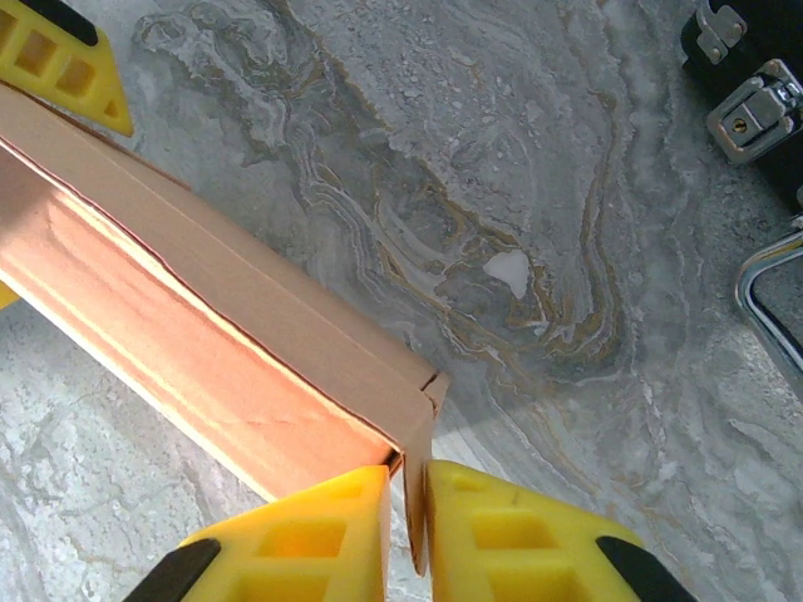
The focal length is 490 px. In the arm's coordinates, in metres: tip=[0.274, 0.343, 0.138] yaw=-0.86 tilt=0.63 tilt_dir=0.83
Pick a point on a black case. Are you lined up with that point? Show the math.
Black case: at (732, 38)
Spot straight below the gripper: (431, 436)
Gap right in the picture ~ 0.117 m
Gap up in the picture ~ 0.146 m
Picture right, in the arm's axes = (cos(yaw), sin(yaw)) = (cos(-0.86), sin(-0.86)) = (0.652, -0.758)
Picture up, in the arm's axes = (-sin(yaw), cos(yaw)) = (0.758, 0.652)
Move = gap right * picture right + gap up * picture up = 0.117 * (0.652, -0.758) + 0.146 * (0.758, 0.652) = (0.187, 0.007) m
Goal = tip + move = (0.274, 0.343) + (0.187, 0.007) = (0.461, 0.350) m
Distance to move = sqrt(0.187**2 + 0.007**2) = 0.187 m
Lined up (within 0.02 m)? 0.187 >= 0.02, so no
